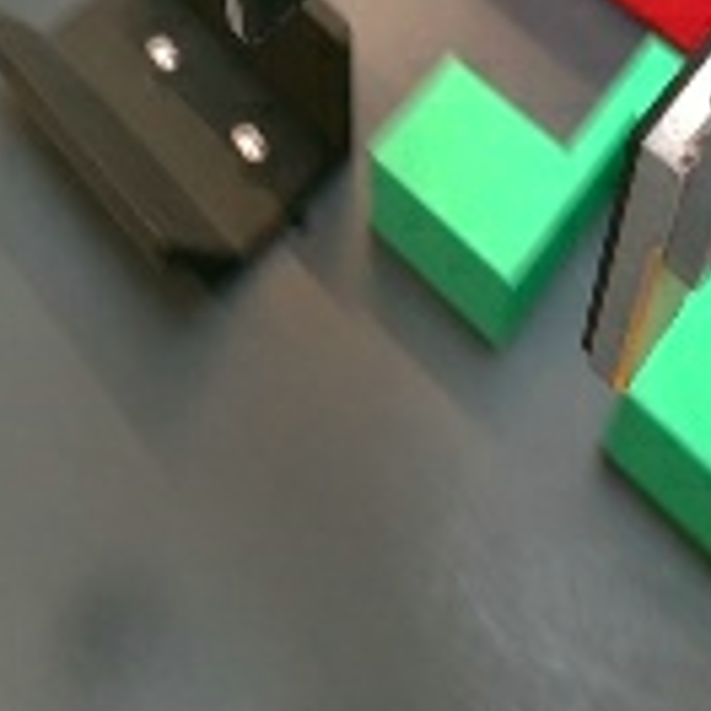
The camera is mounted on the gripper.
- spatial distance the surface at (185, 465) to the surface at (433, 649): 3.5 in
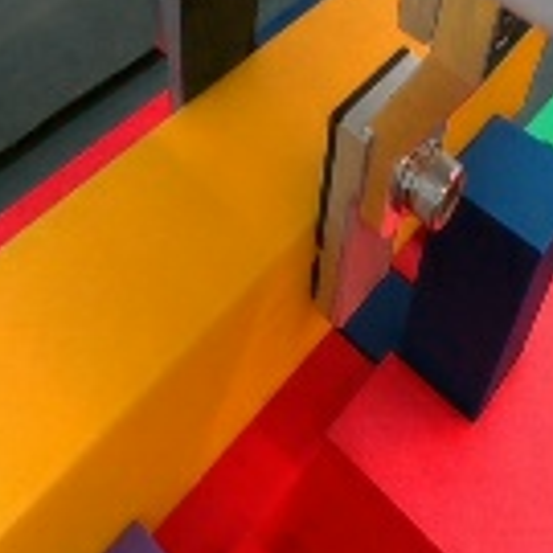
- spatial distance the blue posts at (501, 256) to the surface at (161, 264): 3.8 in
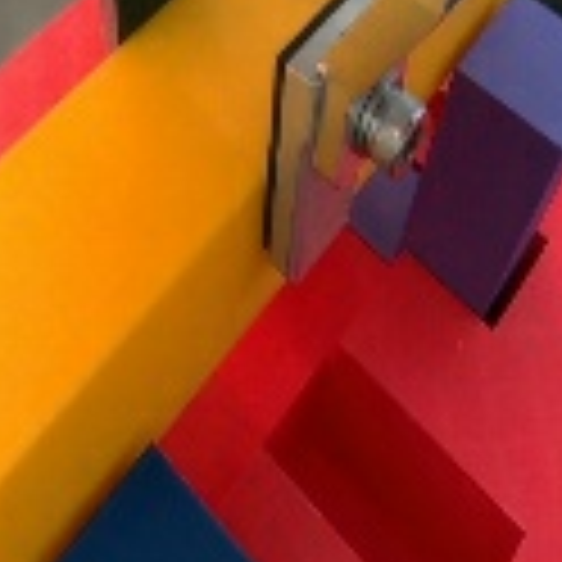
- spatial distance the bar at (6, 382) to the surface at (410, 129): 2.6 in
